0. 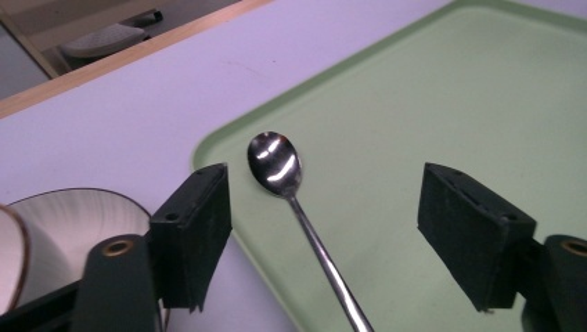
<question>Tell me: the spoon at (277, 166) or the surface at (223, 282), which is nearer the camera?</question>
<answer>The surface at (223, 282)</answer>
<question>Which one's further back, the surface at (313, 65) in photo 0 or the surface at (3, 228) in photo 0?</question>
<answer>The surface at (313, 65) in photo 0</answer>
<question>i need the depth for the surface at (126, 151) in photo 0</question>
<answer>0.262 m</answer>
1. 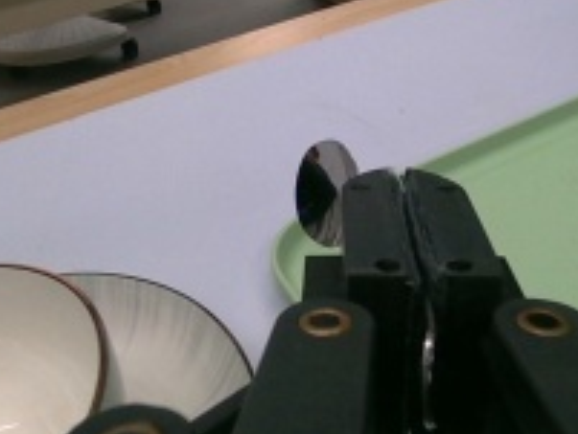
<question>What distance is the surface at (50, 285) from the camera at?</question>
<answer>0.211 m</answer>
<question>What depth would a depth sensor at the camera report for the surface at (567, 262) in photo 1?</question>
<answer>0.280 m</answer>
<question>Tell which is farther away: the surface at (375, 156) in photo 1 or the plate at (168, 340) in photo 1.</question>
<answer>The surface at (375, 156) in photo 1</answer>
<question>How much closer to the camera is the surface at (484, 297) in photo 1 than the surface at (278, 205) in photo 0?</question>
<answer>0.125 m</answer>
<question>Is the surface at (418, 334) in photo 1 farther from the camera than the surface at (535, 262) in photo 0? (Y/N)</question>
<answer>Y</answer>
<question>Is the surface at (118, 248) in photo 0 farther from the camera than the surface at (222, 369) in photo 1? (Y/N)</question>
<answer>N</answer>
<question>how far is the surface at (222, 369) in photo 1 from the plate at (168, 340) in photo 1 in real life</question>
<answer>0.033 m</answer>
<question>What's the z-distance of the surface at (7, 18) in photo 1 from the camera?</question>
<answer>1.329 m</answer>
